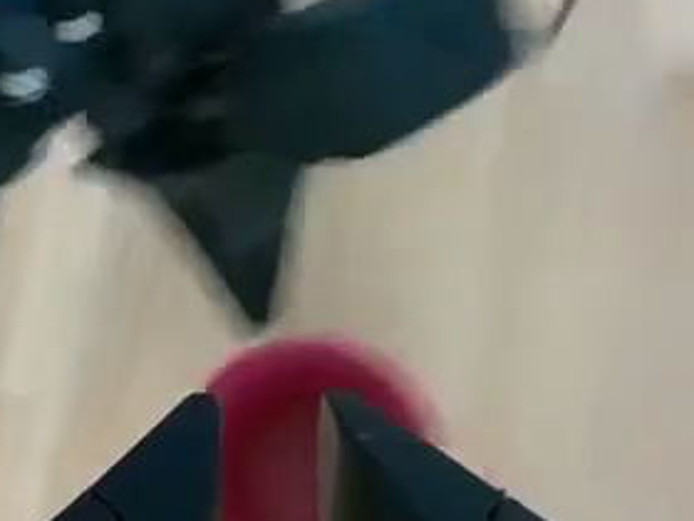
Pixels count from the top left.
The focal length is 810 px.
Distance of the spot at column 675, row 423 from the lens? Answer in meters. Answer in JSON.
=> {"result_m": 0.406}
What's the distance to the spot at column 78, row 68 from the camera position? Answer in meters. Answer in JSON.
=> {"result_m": 0.191}
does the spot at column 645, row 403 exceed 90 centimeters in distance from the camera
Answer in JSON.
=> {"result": false}
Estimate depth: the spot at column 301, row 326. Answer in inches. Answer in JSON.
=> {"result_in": 14.3}
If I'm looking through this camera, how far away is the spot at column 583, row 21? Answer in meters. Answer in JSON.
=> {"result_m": 0.463}
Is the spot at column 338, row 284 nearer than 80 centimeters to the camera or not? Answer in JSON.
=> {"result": true}
